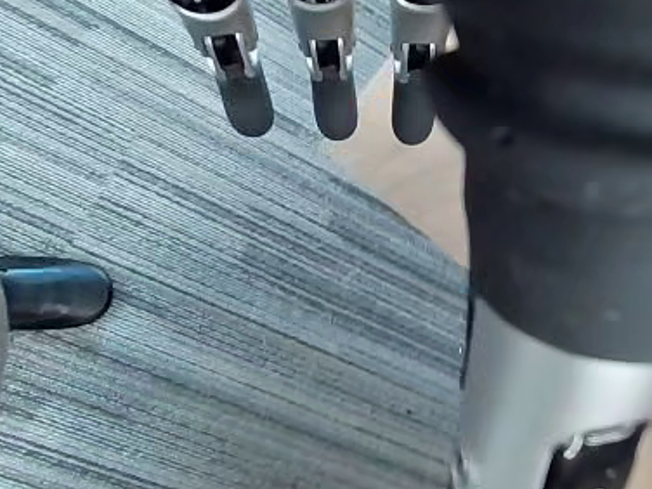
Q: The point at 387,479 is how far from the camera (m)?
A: 0.605
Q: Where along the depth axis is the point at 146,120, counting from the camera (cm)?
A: 59.0
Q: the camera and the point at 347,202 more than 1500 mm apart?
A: No
